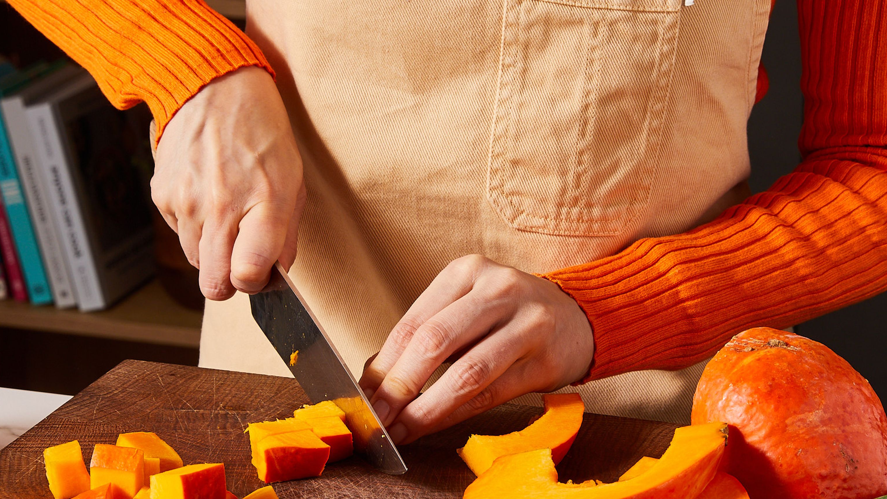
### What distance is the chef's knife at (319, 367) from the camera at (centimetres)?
102.3 centimetres

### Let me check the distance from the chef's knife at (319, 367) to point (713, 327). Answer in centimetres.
24.0 centimetres

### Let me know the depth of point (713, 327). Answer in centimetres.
105.5 centimetres

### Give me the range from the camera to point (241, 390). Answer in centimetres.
109.0 centimetres

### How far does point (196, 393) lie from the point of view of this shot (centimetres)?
108.2 centimetres

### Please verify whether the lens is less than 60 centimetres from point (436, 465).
No

